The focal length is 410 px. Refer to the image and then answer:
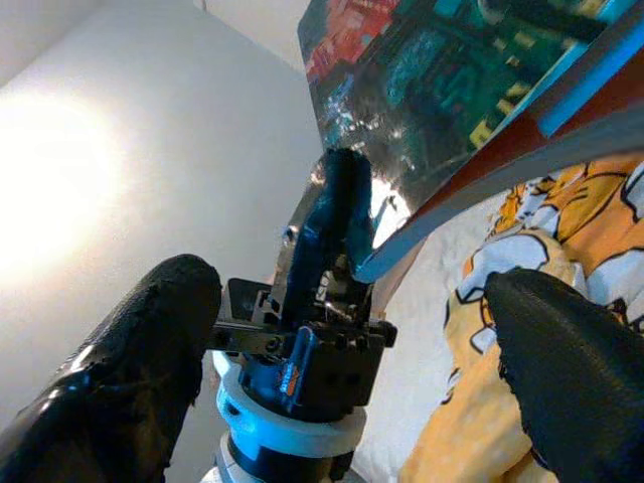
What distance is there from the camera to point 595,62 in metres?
0.083

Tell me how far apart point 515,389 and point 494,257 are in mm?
595

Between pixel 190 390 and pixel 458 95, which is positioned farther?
pixel 458 95

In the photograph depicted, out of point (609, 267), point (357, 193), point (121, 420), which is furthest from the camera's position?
point (609, 267)

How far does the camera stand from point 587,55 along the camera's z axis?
3.26 inches

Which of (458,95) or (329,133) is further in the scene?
(329,133)

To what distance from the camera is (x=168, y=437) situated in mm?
71

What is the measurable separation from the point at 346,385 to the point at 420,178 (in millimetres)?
86

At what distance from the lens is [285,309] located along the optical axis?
0.160 m

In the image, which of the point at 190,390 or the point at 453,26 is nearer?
the point at 190,390

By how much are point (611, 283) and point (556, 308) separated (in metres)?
0.462

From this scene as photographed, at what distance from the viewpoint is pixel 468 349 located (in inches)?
23.05

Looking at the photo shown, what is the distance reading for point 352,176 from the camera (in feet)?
0.519

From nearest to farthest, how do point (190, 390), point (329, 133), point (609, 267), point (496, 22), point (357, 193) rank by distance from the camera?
1. point (190, 390)
2. point (496, 22)
3. point (357, 193)
4. point (329, 133)
5. point (609, 267)

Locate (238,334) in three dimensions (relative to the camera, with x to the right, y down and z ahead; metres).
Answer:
(-0.032, 0.037, 0.157)

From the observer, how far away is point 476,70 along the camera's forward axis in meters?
0.109

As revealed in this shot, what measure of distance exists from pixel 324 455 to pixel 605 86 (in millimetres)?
143

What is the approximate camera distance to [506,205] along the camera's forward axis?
91.9cm

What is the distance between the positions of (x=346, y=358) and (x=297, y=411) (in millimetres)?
26

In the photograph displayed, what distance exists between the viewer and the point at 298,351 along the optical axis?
0.151m

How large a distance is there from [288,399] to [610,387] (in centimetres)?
11.2

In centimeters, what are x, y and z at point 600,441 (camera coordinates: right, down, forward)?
(4.3, 3.1, 6.3)

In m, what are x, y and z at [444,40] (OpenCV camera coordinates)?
(0.039, -0.063, 0.129)
